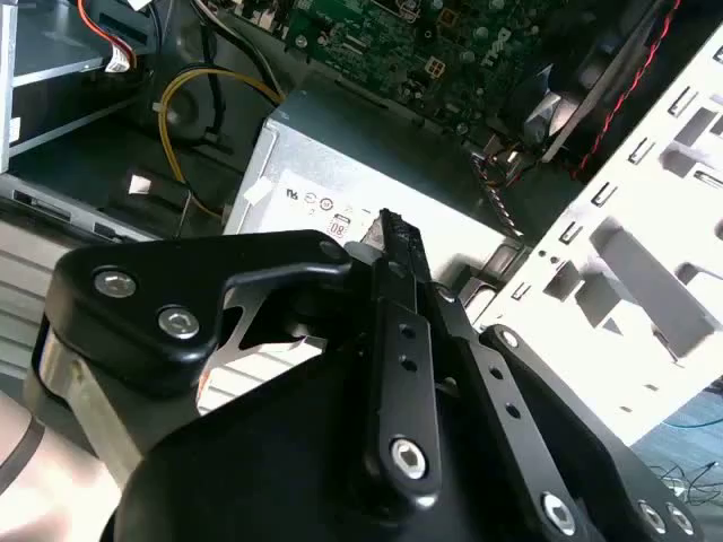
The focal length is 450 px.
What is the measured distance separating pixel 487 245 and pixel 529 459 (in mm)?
162

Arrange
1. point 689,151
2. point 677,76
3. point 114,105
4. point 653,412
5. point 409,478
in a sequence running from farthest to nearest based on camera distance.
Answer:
point 653,412
point 689,151
point 114,105
point 677,76
point 409,478

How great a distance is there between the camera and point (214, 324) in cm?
7.8

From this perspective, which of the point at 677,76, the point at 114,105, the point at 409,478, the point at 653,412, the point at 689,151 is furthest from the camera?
the point at 653,412

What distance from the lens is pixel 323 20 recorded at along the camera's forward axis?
30.1cm

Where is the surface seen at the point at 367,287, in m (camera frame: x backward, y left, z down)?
(-0.119, -0.002, 0.005)

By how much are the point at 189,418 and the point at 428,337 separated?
0.050 meters

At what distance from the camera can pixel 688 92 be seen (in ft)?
0.559

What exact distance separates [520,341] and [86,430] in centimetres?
10.3

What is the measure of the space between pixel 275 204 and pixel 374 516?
0.176 meters

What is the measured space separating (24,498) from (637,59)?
53.3 centimetres

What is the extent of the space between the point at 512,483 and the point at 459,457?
0.011 m

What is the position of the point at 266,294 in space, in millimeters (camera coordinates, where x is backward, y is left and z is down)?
(-100, 21, 6)

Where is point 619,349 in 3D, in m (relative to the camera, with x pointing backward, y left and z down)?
(-0.459, -0.268, 0.085)

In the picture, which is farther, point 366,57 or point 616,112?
point 366,57

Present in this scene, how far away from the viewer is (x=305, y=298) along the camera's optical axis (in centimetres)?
11.1

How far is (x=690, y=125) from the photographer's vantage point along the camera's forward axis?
1.007 ft

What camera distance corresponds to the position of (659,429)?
1753 millimetres

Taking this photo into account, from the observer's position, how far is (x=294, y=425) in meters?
0.071

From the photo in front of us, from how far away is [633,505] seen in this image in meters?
0.078

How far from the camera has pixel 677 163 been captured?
34.4cm

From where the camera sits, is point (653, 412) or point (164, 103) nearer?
point (164, 103)
